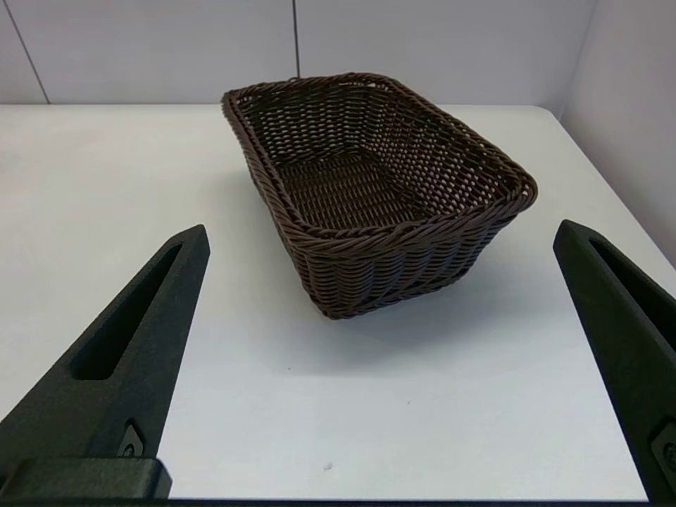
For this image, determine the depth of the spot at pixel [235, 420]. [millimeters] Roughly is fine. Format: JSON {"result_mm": 283}
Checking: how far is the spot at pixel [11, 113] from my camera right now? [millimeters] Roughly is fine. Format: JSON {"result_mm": 716}
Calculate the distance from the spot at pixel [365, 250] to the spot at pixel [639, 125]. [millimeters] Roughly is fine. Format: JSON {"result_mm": 414}
